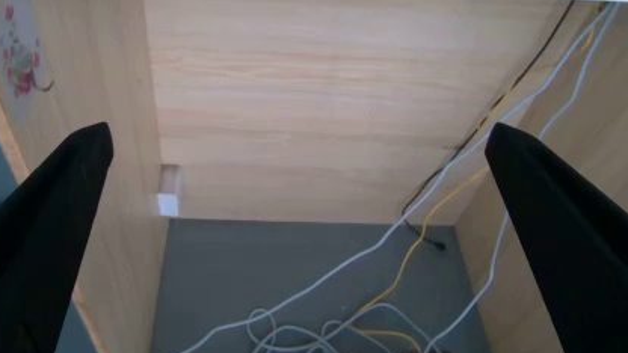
The depth of the surface at (x=367, y=300) minus the depth of the surface at (x=338, y=68) comes out to 257 millimeters.
Between the surface at (x=154, y=36) and the surface at (x=236, y=302), the one that lies farther from the camera is the surface at (x=236, y=302).
Seen from the camera, the surface at (x=304, y=59) lies at a depth of 907 millimeters.
The surface at (x=412, y=49) has a depth from the camera of 916 millimeters.
Judging by eye, the surface at (x=544, y=335) is 1007 millimeters from the camera.
